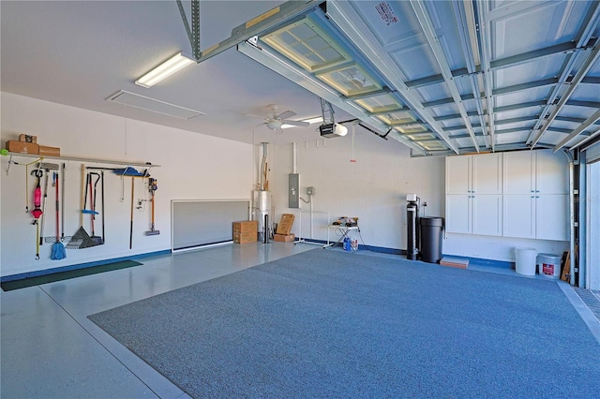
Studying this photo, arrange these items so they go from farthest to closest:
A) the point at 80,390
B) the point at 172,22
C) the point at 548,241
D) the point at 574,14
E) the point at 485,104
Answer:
1. the point at 548,241
2. the point at 485,104
3. the point at 172,22
4. the point at 80,390
5. the point at 574,14

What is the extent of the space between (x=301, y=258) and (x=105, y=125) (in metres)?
4.89

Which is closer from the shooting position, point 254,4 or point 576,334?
point 254,4

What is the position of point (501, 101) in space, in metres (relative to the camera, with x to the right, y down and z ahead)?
(2.27, -1.11, 3.16)

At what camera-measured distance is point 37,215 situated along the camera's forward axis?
15.5 feet

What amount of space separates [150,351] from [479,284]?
4675mm

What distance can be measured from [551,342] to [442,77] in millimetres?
2789

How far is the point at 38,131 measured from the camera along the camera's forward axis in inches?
188

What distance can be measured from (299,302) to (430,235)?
140 inches

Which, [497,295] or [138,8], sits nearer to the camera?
[138,8]

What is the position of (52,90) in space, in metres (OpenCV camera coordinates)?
(-3.82, -1.69, 4.32)

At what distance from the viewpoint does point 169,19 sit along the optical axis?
2.56m

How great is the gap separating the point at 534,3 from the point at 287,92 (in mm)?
3047

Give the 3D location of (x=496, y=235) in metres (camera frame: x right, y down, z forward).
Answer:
(3.87, 0.71, 5.50)

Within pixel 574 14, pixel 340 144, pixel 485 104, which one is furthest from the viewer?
pixel 340 144

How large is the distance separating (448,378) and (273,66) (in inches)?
114

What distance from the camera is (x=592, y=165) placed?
4555 mm

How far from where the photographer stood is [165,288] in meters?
4.25

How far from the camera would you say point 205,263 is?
580cm

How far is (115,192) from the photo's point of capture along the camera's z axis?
580 cm

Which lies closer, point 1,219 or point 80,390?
point 80,390

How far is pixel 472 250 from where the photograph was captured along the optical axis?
5930 mm

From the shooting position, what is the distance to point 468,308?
354 centimetres
